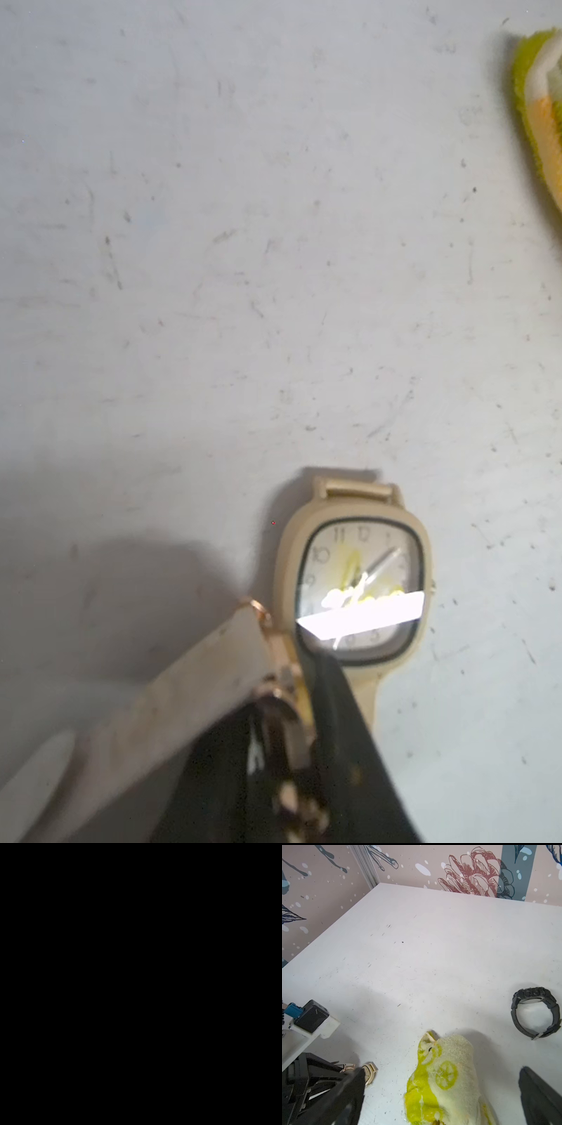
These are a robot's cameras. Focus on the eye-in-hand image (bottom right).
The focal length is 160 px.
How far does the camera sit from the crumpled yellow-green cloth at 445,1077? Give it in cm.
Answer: ~19.5 centimetres
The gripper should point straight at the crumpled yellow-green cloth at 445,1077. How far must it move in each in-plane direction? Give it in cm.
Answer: 0.3 centimetres to the right and 9.4 centimetres down
